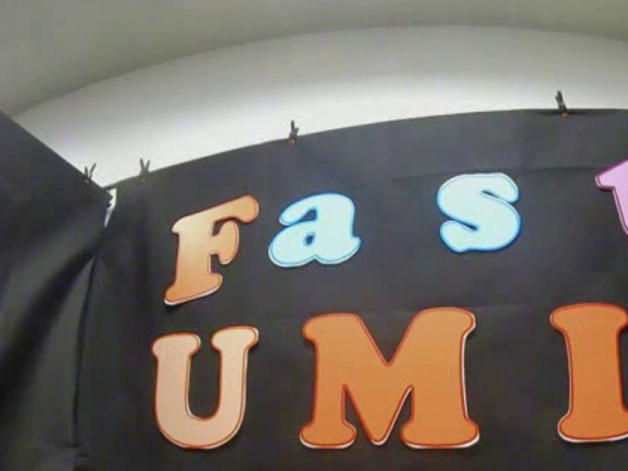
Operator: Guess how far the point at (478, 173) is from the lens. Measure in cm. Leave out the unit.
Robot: 110.7
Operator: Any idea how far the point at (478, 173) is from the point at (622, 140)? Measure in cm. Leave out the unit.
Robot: 41.4
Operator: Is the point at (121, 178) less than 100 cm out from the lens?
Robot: nope
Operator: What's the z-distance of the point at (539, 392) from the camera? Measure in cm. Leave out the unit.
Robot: 75.6
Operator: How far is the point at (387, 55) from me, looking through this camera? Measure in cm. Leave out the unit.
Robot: 190.3
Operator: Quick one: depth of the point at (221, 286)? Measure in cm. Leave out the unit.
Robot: 113.6
